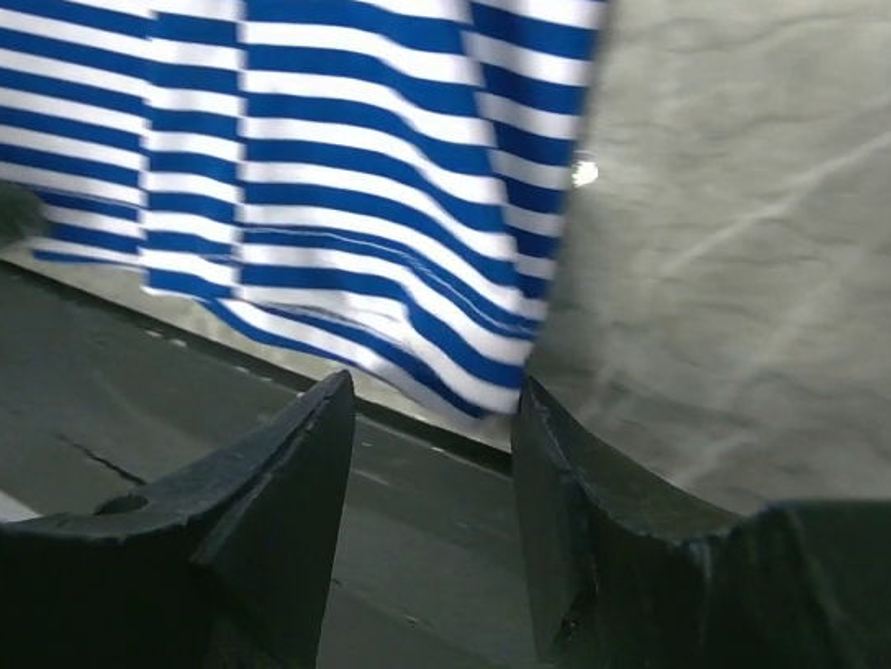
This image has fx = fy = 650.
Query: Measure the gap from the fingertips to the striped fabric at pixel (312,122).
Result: 2.6 in.
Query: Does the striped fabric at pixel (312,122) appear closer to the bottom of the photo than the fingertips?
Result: No.
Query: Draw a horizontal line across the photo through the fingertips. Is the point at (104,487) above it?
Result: No.
